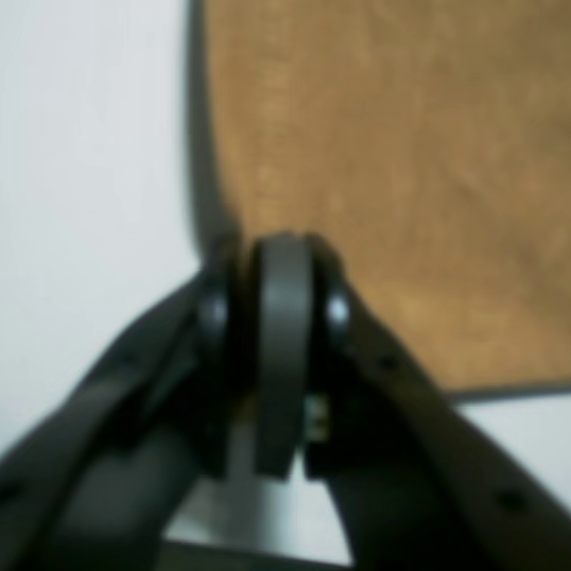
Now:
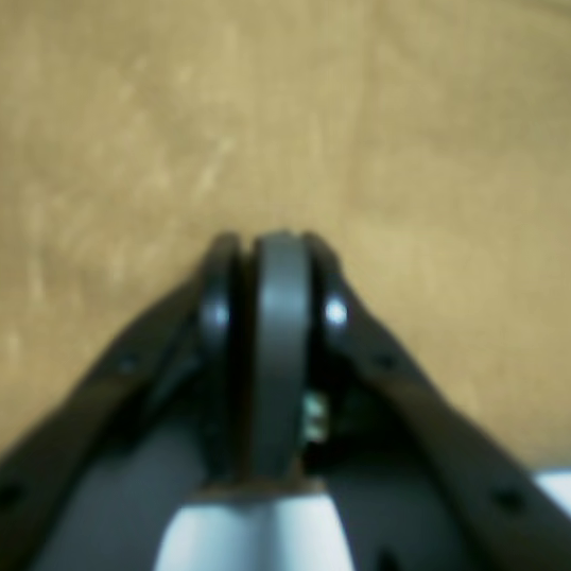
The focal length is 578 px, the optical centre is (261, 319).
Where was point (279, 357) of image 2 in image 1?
moved
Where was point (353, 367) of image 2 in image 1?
on the gripper
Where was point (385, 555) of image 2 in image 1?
on the gripper
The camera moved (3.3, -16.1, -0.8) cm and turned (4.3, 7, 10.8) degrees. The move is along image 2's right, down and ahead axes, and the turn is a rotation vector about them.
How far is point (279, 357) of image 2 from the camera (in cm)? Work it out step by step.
Same point in image 1: it moved, so can't triangulate
Estimated depth: about 9.7 cm
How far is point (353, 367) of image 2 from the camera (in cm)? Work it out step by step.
Same point in image 1: it moves with the camera, so can't triangulate
Estimated depth: about 8.8 cm
